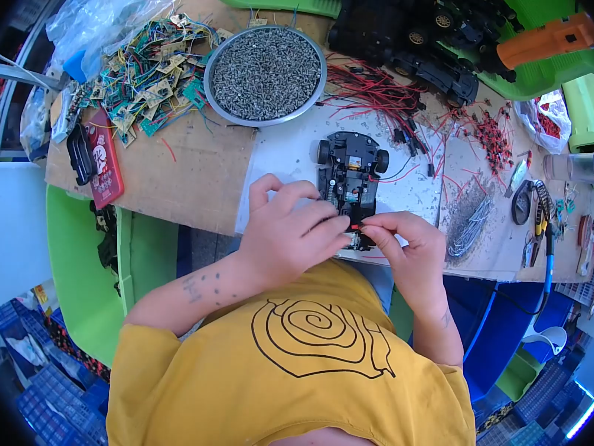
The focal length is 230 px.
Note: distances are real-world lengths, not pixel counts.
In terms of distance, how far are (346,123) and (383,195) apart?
108 millimetres

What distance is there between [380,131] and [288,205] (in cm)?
17.7

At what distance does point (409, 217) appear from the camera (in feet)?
0.68

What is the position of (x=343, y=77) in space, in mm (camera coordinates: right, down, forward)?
(63, -196, 258)

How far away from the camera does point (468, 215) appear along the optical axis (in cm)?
29.4

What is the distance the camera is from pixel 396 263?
0.22 meters

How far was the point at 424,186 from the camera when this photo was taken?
0.29 metres

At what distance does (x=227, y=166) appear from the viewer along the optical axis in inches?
11.08

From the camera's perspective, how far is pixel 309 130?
27.6 centimetres

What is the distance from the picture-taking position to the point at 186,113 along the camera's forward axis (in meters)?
0.26

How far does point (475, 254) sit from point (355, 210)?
24.7 cm

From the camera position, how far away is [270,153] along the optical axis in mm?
280

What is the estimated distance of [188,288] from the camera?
237mm

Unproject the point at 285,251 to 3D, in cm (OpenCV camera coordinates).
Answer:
(-1.0, 2.5, 19.6)

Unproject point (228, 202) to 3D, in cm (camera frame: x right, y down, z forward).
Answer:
(-8.9, -2.6, 28.9)

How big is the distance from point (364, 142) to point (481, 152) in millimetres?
232
